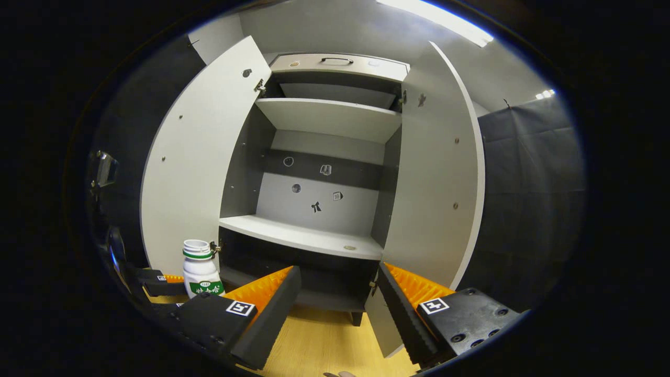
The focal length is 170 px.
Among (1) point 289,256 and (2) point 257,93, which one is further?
(1) point 289,256

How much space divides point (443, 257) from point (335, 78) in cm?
63.3

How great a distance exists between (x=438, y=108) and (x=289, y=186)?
1.886 ft

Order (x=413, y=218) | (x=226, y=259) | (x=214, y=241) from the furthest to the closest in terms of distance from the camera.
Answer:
1. (x=226, y=259)
2. (x=214, y=241)
3. (x=413, y=218)

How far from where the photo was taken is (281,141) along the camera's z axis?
2.128 ft

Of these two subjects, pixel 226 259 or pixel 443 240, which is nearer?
pixel 443 240

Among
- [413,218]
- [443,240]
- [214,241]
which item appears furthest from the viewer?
[214,241]

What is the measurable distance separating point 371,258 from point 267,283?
0.34m

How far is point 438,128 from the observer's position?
216 mm

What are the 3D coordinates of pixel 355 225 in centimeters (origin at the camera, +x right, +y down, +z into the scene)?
(7.5, 14.3, 63.1)

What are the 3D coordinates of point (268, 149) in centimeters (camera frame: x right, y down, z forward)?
(-27.8, -20.4, 63.3)

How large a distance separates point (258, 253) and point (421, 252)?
2.149 feet

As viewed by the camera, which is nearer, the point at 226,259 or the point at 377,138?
the point at 226,259

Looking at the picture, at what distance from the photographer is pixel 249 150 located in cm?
49.6

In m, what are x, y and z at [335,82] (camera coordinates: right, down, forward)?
(0.000, -0.452, 0.483)

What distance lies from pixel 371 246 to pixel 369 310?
0.741 feet

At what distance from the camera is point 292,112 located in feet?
1.63

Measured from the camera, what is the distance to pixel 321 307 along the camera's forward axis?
38.6 cm

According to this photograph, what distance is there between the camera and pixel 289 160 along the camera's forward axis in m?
0.64

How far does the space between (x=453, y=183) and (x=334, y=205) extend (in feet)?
1.60

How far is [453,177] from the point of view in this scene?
0.585 feet

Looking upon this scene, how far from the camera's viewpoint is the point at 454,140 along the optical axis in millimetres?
176

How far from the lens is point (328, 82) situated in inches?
19.20
